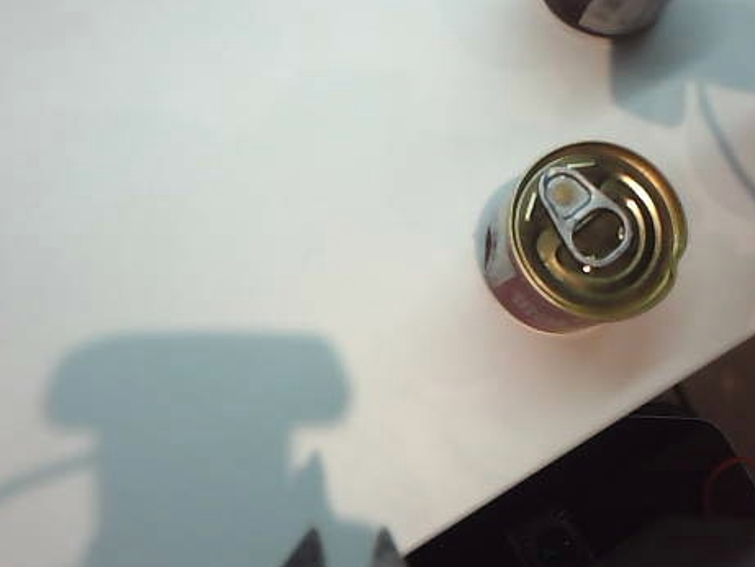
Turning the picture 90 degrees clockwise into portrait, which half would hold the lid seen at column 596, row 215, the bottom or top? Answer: bottom
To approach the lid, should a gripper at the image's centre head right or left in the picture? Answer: right
